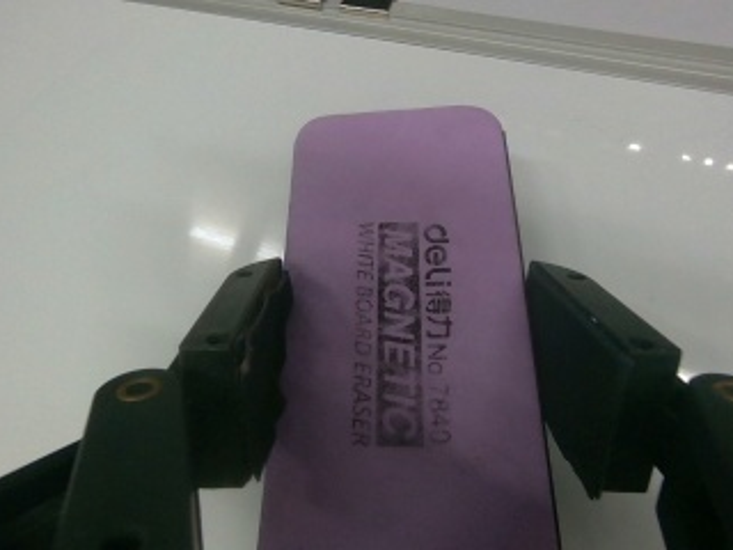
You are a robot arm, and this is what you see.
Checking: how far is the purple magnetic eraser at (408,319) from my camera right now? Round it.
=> ~0.09m
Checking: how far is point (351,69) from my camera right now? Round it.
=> ~0.17m
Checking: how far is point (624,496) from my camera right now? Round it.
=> ~0.11m
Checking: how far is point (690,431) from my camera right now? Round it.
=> ~0.06m
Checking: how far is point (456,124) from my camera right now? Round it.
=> ~0.10m
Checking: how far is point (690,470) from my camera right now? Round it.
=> ~0.06m
